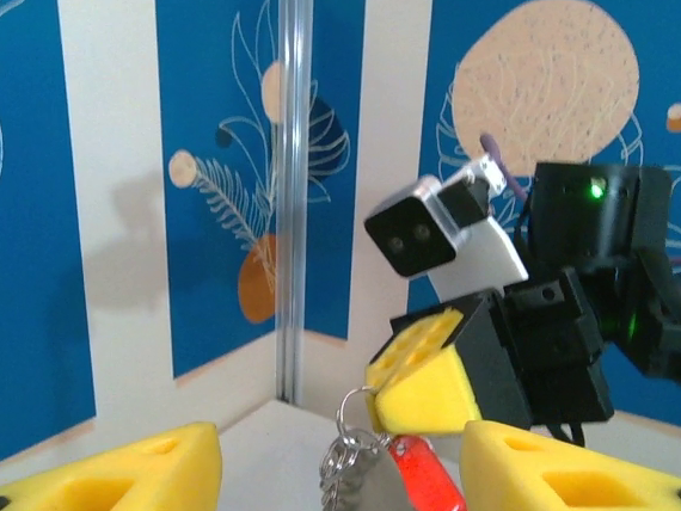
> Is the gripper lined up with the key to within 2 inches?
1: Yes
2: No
2
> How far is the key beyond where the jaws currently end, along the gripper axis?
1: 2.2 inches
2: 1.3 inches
1
